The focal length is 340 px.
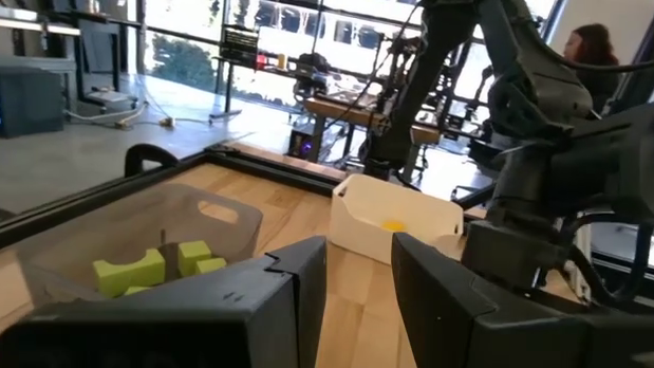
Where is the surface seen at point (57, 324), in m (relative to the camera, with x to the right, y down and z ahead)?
(-0.028, 0.015, 0.035)

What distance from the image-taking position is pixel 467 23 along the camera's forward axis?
47.7cm

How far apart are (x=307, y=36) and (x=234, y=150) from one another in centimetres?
342.1

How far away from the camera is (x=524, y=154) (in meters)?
0.297

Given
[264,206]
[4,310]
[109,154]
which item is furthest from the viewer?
[109,154]

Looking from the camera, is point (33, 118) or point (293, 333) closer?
point (293, 333)

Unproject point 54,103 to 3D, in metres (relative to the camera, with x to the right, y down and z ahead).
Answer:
(-2.267, -0.672, 2.820)

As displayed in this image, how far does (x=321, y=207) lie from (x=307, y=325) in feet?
1.883

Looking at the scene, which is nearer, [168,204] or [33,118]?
[168,204]

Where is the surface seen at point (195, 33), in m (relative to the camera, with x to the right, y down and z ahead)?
(-1.542, -1.770, 4.020)

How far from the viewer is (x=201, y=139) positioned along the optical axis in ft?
11.059

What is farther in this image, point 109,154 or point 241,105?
point 241,105

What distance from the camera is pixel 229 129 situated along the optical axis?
3857mm

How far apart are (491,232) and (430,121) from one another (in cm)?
190.0

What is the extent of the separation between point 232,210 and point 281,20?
3937mm

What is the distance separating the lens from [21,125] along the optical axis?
262.6 cm

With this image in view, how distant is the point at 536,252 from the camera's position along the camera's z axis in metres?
0.251

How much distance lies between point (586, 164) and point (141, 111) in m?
4.123

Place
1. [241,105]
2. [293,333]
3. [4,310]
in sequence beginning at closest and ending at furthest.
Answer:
[293,333] → [4,310] → [241,105]

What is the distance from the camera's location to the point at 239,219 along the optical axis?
420 millimetres

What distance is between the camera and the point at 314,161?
2065mm

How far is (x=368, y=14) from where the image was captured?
3676 millimetres

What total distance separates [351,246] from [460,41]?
13.54 inches
